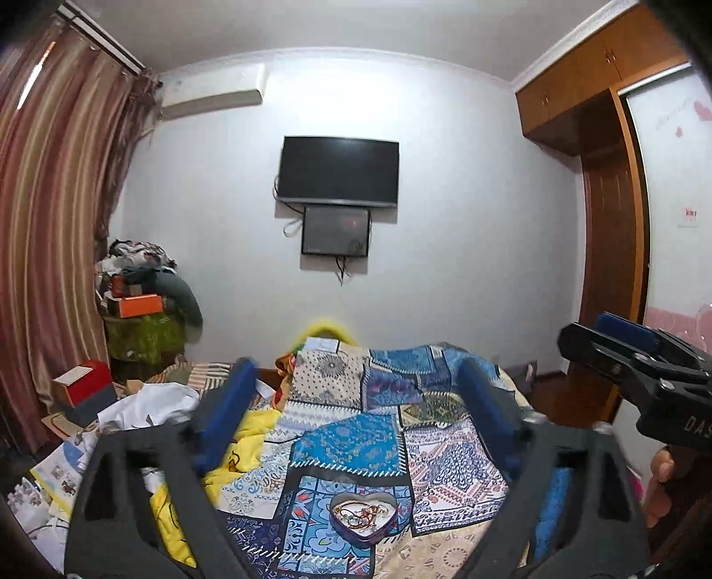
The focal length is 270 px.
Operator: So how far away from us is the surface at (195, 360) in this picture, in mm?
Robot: That's 1685 millimeters.
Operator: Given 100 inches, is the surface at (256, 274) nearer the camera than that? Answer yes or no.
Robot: yes
